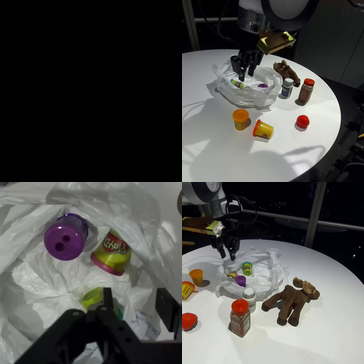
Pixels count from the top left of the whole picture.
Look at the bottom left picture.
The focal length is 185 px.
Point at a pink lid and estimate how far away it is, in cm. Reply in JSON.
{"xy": [106, 267], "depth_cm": 23.0}
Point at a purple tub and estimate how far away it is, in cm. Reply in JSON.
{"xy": [67, 245], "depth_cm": 20.7}
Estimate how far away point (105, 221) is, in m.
0.195
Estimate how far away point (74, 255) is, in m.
0.214
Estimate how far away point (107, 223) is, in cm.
19.5
